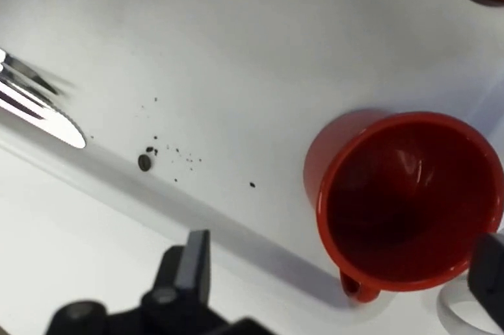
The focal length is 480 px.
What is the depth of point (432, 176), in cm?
28.9
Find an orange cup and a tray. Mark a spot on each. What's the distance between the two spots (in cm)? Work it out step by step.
Orange cup: pixel (411, 198), depth ≈ 30.3 cm
Tray: pixel (235, 53), depth ≈ 28.4 cm
Gap across the image ≈ 14.2 cm
Depth gap = 30.3 − 28.4 = 1.9 cm
Straight-line distance = √(gap across the image² + depth gap²) = √(14.2² + 1.9²) = 14.3 cm
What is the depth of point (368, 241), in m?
0.28
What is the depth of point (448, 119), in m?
0.21
